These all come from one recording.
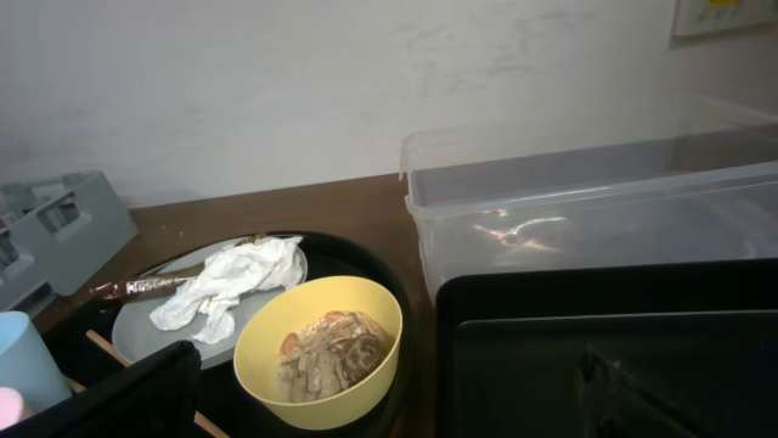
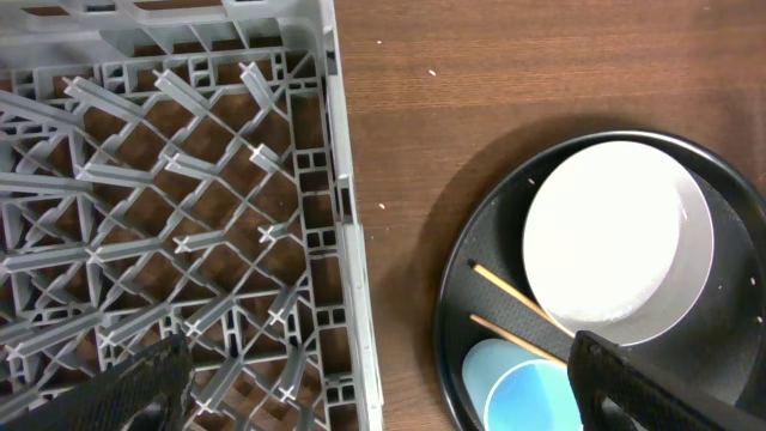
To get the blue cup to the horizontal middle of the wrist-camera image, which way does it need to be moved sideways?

Left.

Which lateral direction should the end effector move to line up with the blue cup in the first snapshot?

Left.

